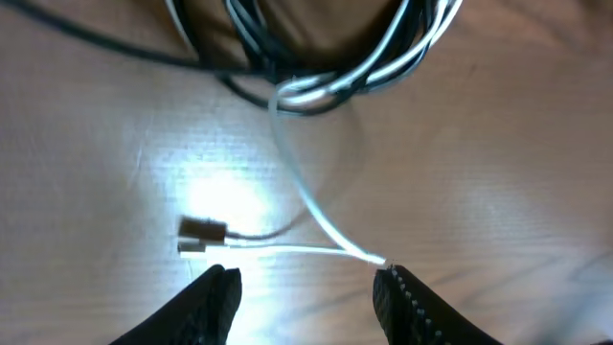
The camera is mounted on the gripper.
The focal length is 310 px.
Prompt: What's the depth to the small plug seen at (200, 235)? Roughly is fine.
Response: The small plug seen at (200, 235) sits about 17 centimeters away.

Prompt: Hey, is the hand aimed at the small plug seen at (200, 235) to within about 3.5 centimeters? (yes/no)
Response: No.

